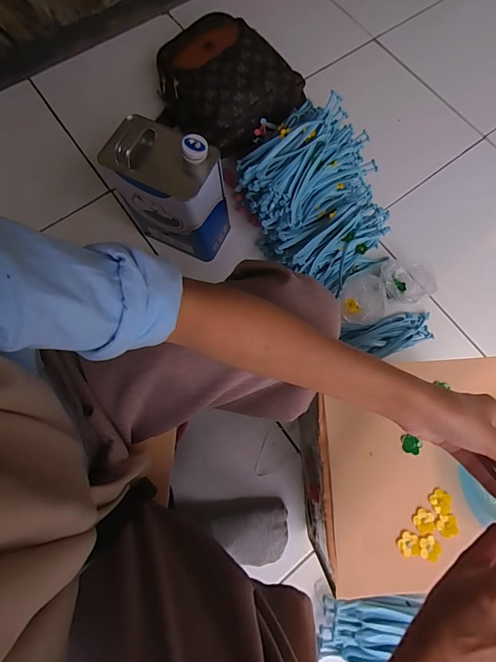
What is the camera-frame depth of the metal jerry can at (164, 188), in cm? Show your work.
Edge pixels: (97, 156), (229, 216)
Actual span parallel to the image plane: about 25.7 cm
Span in the image = sqrt((229 - 97)^2 + (216 - 156)^2) = 145 px
Focal length: about 360 px
Depth = focal length * actual span / span in the image = 360 * 25.7 / 145 = 63.8 cm
